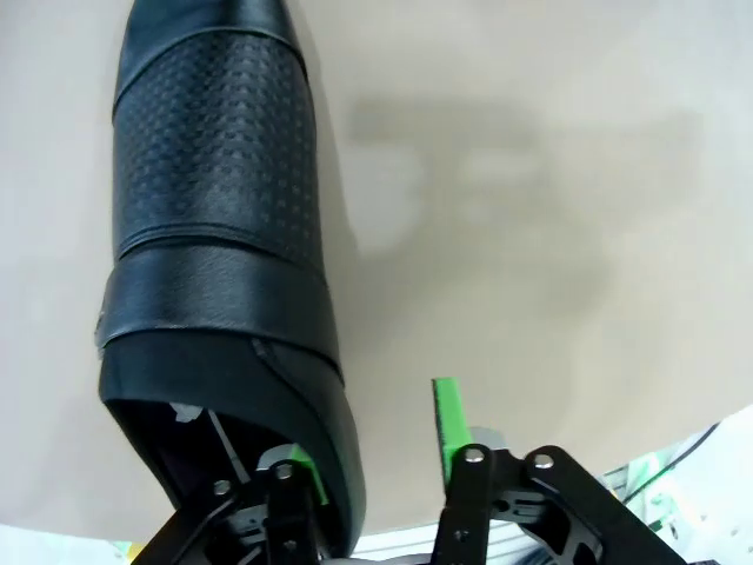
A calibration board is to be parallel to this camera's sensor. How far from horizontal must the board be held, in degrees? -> 16°
